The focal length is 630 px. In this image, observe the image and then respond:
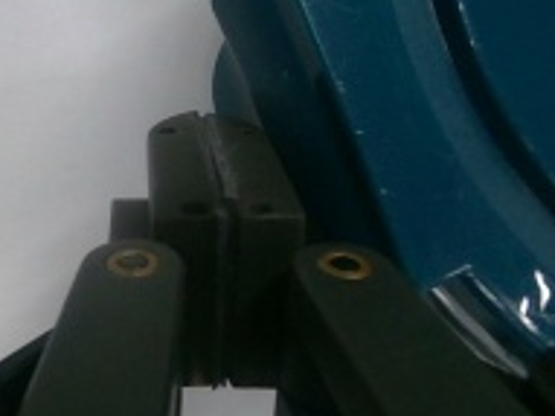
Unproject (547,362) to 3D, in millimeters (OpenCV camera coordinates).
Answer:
(27, 16, 72)

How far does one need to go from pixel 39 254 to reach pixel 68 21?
54 millimetres

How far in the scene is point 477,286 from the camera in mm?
98

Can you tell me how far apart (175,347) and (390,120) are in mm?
48

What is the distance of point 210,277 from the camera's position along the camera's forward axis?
0.09 meters

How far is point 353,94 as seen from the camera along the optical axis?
0.306 feet

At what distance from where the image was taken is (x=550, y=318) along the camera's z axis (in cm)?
10.2

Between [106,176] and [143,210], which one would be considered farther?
[106,176]

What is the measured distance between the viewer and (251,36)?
0.10 metres

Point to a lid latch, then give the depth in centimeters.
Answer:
(271, 24), 9.6 centimeters

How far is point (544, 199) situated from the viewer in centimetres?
10.6

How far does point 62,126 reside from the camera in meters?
0.13

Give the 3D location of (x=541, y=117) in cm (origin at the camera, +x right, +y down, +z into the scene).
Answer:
(4.0, -1.4, 10.6)

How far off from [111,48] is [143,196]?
3.6 cm

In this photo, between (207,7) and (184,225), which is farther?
(207,7)

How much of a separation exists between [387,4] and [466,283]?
0.04m

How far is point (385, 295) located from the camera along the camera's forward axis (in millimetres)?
77

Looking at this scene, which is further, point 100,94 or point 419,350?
point 100,94
